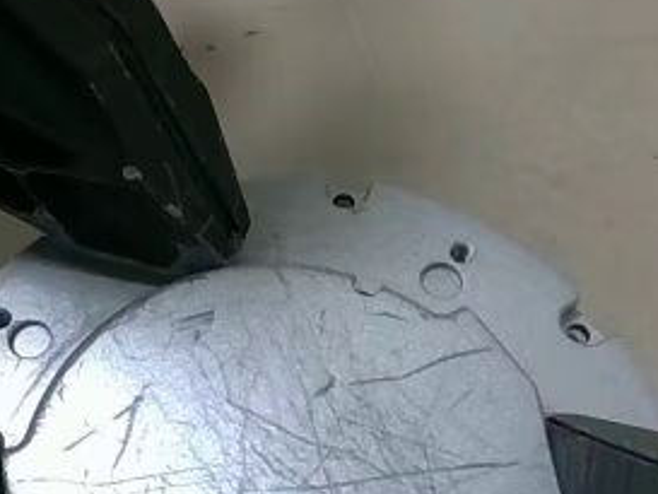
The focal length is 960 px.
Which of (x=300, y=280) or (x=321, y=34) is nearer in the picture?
(x=300, y=280)

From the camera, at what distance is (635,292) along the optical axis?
17.2cm

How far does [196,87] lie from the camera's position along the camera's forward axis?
10.5 cm

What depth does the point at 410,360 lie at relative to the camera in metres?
0.10

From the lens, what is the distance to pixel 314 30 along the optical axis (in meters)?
0.19

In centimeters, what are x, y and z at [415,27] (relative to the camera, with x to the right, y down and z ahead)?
(1.6, -4.1, 19.4)

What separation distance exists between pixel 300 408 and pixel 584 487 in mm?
29

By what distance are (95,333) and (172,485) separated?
20mm

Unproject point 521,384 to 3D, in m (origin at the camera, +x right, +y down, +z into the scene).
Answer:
(0.020, 0.015, 0.106)

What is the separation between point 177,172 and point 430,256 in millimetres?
31

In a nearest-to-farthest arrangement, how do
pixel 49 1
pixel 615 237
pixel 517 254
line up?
1. pixel 49 1
2. pixel 517 254
3. pixel 615 237

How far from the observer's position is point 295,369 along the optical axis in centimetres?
10.2

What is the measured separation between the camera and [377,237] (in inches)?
4.46

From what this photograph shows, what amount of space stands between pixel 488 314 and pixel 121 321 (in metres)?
0.04

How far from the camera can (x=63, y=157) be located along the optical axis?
97 millimetres

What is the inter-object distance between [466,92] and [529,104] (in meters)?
0.01

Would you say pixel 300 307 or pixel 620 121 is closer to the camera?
pixel 300 307

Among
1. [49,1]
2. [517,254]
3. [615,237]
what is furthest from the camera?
[615,237]

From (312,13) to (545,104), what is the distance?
4.7 centimetres

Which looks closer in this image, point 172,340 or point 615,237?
point 172,340

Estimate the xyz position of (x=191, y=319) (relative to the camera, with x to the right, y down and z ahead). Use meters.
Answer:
(-0.015, 0.008, 0.104)

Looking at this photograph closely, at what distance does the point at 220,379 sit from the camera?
3.98 inches

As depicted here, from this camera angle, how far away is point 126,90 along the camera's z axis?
94 millimetres
